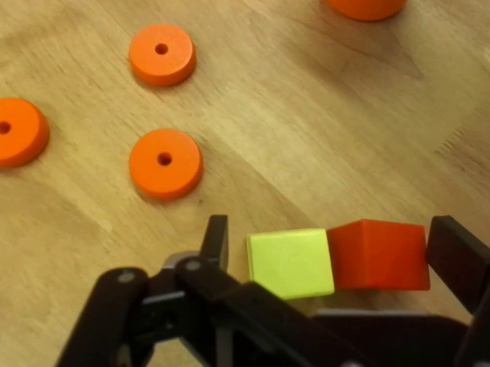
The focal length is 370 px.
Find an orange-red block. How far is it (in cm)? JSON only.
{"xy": [376, 247], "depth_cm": 16.1}
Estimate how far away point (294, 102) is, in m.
0.215
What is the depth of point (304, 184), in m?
0.200
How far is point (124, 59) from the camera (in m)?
0.216
